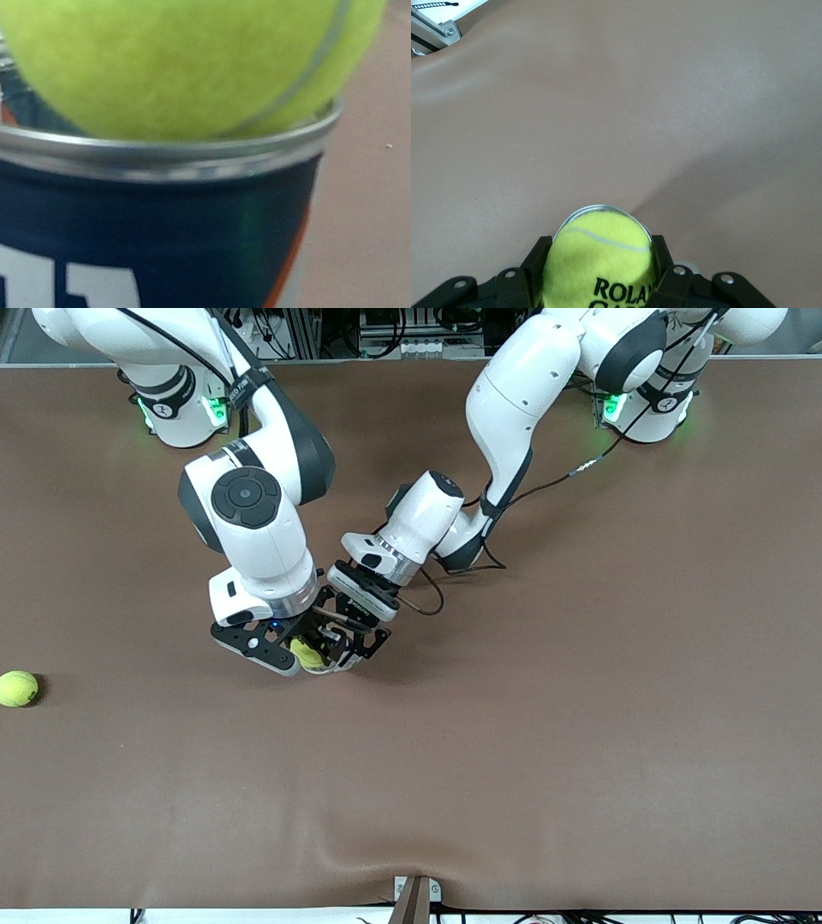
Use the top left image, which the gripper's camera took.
Operator: Can you tell how far the surface at 60,117 is from the camera, in inches? Round it.
Robot: 3 inches
Operator: Do you think the surface at 335,135 or the surface at 255,184 is closer to the camera?
Robot: the surface at 255,184
Operator: camera distance: the surface at 303,300 less than the surface at 298,220?
Robot: nope
Operator: How far away does the surface at 282,216 sit from the point where this was shot, in inches? Round it.
Robot: 3 inches
Operator: Estimate how far from the lens the surface at 52,67 is. Give it in inches. Round it.
Robot: 3 inches
Operator: Find the distance between the surface at 52,67 and the surface at 335,135. Give it in inches. Round it.
Robot: 18 inches
Operator: What's the straight distance from the surface at 282,216 over to the surface at 303,300, in inches? Round it.
Robot: 11 inches
